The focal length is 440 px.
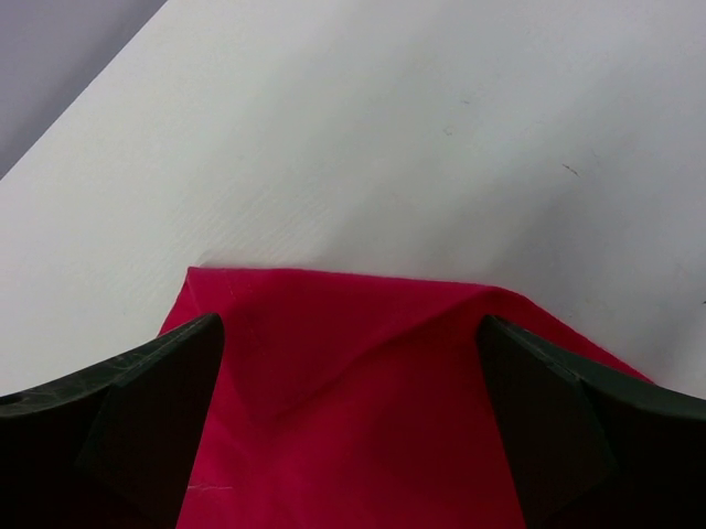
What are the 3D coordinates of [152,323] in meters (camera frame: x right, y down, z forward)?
(-0.084, 0.026, 0.184)

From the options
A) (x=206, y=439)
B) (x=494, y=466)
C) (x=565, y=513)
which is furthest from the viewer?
(x=206, y=439)

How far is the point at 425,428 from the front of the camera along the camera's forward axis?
0.495 ft

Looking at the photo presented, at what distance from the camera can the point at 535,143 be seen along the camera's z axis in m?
0.157

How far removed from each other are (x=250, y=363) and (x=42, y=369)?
105mm

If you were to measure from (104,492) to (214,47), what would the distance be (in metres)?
0.183

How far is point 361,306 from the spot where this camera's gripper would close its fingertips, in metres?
0.015

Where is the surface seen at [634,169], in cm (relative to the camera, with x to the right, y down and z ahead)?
(9.8, -3.2, 14.8)

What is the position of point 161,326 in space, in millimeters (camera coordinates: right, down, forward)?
(-80, 27, 183)

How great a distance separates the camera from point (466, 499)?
14.5cm

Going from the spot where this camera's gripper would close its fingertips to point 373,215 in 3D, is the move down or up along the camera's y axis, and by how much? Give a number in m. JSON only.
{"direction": "up", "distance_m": 0.037}

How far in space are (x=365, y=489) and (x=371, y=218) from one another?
0.324 ft

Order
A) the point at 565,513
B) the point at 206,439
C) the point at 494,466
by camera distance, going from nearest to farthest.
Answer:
the point at 565,513 < the point at 494,466 < the point at 206,439

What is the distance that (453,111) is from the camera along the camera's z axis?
166 millimetres

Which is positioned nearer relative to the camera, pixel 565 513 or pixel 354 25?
pixel 565 513

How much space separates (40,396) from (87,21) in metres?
0.184

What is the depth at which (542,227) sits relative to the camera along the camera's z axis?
153 mm

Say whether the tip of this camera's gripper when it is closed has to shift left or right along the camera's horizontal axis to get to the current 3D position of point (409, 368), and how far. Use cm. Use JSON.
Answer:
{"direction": "right", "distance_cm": 2.4}

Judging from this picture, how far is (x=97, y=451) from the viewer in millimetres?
78

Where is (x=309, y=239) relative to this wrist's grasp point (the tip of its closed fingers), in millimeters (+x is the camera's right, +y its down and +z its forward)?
(-13, -28, 23)

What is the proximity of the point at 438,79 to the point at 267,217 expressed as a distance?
8.7cm

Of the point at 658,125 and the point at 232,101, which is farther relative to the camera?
the point at 232,101

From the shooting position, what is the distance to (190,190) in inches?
7.42

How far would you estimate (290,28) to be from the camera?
18.8 centimetres

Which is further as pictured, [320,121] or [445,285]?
[320,121]

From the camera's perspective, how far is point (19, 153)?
0.702 ft

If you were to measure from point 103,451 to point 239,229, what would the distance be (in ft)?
0.366
